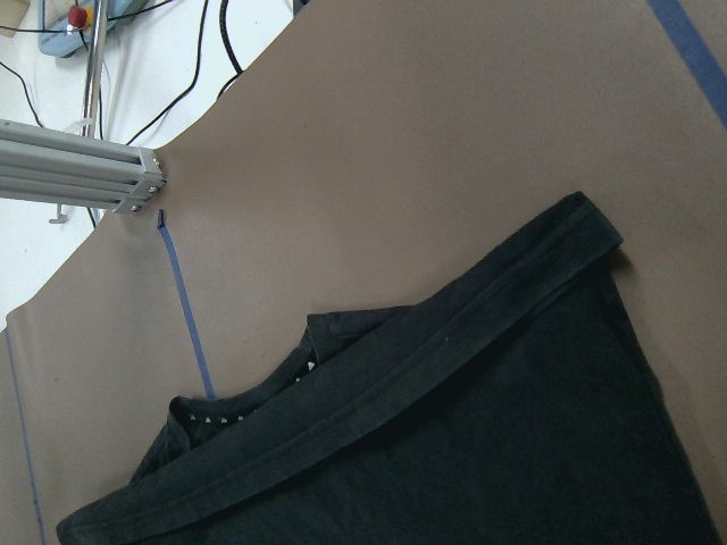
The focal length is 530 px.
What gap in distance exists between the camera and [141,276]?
1.667ft

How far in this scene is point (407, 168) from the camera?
0.33 m

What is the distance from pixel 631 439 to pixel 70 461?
59.3 centimetres

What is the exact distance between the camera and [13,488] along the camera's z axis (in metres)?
0.70

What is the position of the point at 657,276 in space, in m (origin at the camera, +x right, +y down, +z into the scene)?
(0.136, 0.003, 0.245)

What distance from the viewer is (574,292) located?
0.855ft

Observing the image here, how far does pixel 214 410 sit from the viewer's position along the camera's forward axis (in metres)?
0.43

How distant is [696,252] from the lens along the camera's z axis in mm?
235

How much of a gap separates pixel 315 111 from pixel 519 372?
22.7 centimetres

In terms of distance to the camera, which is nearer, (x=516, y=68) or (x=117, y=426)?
(x=516, y=68)

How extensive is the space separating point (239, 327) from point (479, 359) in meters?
0.21

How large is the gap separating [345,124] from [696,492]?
0.931 ft

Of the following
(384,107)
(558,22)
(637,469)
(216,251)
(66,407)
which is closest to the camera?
(637,469)

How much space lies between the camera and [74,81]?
0.83 metres

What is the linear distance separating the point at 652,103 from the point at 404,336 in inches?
6.89

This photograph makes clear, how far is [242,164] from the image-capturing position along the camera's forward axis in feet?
1.38

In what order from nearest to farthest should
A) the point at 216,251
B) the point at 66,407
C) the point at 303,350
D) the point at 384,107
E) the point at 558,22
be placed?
1. the point at 558,22
2. the point at 384,107
3. the point at 303,350
4. the point at 216,251
5. the point at 66,407

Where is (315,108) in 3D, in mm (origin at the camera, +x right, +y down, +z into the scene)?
(-35, -116, 374)

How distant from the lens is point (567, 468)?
25.9 cm

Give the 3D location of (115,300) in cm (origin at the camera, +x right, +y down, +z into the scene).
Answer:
(-25.6, 3.0, 53.8)

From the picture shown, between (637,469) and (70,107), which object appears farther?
(70,107)

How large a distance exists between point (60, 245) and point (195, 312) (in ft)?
1.73

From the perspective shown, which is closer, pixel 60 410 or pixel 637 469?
pixel 637 469
